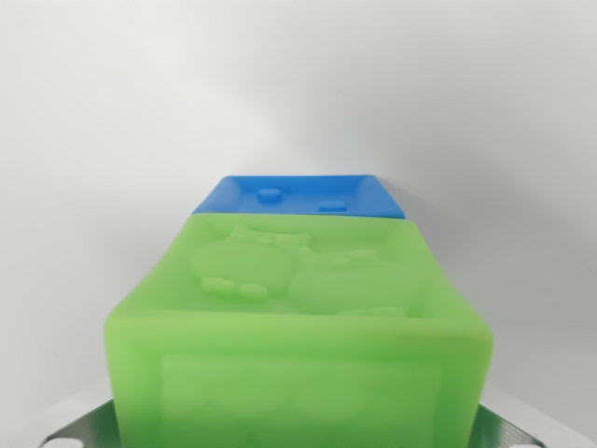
Checking: how far is the spot at pixel (444, 353) from my camera right now (cm)? Round it. Answer in JSON.
Answer:
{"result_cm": 7}
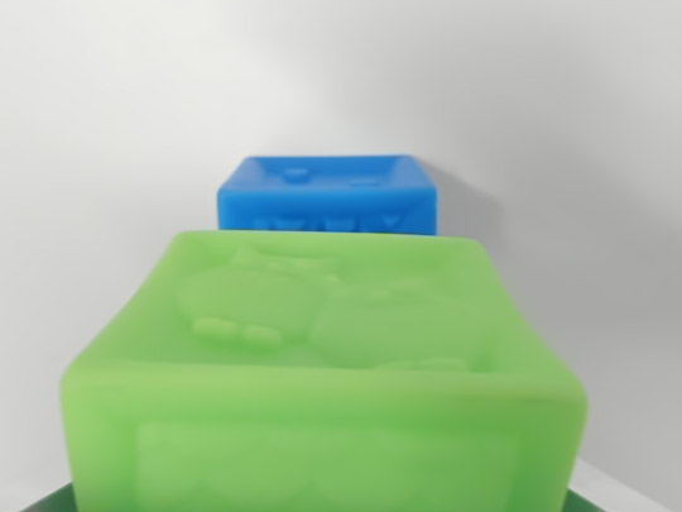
Checking: how far is the spot at pixel (104, 207) from my camera right now (cm)? Round it. Answer in JSON.
Answer:
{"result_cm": 21}
